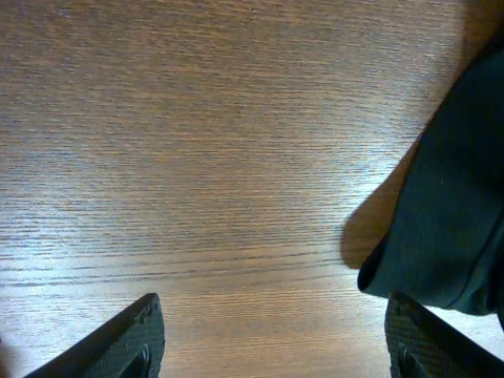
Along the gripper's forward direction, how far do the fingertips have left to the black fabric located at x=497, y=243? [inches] About 4.0 inches along the axis.
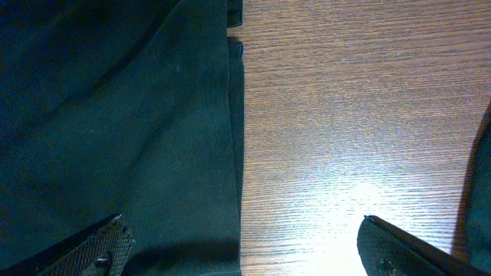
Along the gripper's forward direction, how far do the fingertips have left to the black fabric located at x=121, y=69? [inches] About 5.9 inches along the axis.
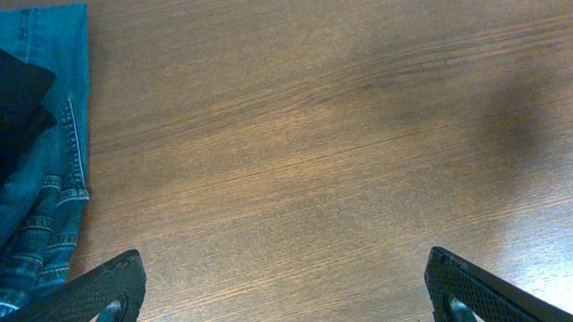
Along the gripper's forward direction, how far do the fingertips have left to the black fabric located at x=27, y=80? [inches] About 8.4 inches along the axis.
